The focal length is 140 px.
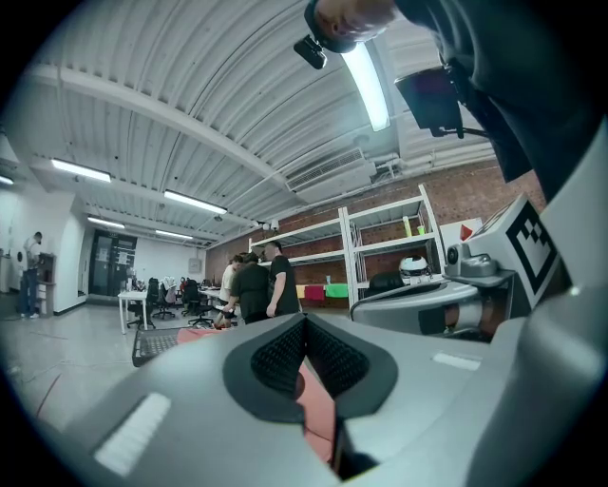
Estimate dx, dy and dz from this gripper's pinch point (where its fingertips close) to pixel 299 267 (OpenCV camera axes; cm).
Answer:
(-10.4, 42.0, 275.3)

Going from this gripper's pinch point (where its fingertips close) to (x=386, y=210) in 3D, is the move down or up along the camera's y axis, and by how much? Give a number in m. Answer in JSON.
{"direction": "up", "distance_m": 0.465}

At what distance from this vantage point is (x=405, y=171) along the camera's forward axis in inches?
70.51

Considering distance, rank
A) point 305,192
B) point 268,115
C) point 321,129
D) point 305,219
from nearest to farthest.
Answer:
1. point 268,115
2. point 321,129
3. point 305,192
4. point 305,219

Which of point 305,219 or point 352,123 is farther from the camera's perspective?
point 305,219

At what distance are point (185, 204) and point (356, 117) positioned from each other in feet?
12.30

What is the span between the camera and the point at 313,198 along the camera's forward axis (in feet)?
8.57

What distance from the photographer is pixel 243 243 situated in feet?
13.62

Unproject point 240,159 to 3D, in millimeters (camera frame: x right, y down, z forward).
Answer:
(-865, -1156, 1699)

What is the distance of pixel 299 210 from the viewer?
3.05 meters

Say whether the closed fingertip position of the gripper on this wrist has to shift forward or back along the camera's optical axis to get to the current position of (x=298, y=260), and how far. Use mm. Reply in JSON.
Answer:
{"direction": "forward", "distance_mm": 2006}

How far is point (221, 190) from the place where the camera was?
260.1 cm

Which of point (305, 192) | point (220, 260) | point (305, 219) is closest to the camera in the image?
point (305, 192)

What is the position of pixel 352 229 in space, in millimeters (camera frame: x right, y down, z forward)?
(761, -229, 2190)

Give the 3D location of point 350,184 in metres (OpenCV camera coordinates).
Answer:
(0.753, -0.997, 2.220)

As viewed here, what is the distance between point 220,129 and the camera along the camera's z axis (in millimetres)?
1371

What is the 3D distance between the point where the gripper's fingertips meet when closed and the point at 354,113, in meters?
2.12

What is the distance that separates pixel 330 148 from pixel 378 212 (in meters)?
1.18

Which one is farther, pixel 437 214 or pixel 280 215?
pixel 280 215

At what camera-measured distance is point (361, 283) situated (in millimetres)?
1583

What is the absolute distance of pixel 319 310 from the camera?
2299 millimetres

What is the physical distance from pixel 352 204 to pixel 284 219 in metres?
1.62

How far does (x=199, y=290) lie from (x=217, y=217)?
3.15 meters

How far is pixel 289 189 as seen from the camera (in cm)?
237.6

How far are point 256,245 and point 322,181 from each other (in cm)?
176.1

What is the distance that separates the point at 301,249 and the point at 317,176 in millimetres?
1441

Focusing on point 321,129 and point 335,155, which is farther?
point 335,155
